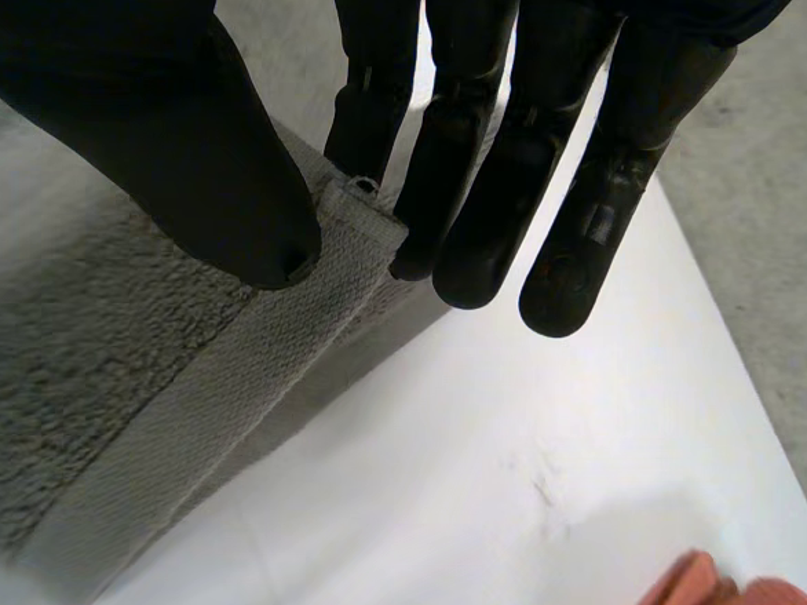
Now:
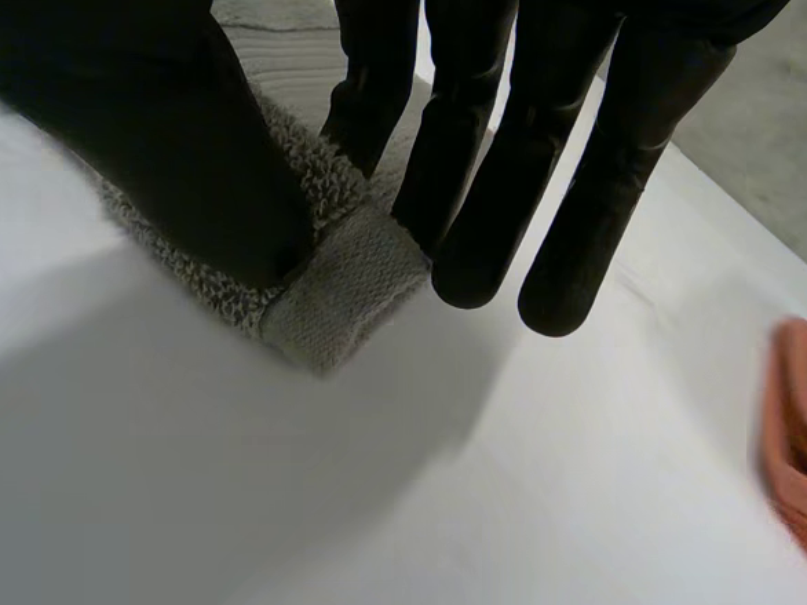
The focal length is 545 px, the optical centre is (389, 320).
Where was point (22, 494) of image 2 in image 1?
out of view
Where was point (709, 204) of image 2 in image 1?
[714, 391]
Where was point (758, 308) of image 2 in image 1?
[687, 524]
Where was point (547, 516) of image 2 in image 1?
out of view
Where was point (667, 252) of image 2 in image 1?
[616, 452]
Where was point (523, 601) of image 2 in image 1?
out of view
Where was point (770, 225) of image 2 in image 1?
[777, 422]
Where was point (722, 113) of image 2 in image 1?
[776, 302]
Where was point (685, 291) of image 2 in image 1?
[607, 499]
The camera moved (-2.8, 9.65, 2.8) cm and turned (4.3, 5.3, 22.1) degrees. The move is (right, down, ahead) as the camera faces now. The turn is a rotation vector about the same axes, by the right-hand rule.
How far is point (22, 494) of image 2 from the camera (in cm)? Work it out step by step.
Match in image 1: out of view, so can't triangulate
Depth ≈ 9.0 cm
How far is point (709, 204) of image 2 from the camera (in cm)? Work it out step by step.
Match in image 1: (714, 391)
Lens distortion: small
With the camera's turn undone = (714, 391) rotated by (-4.3, -5.3, -22.1) degrees = (661, 314)
Parallax in y = 314 - 204 = 110 px
Pixels from centre = 314 - 320 = -6 px
Depth = (focal length * move down - pixels from centre * move ahead) / parallax = (545 * 9.65 - (-6) * 2.8) / 110 = (5259.25 - (-16.8)) / 110 = 5276.05 / 110 = 48.0 cm
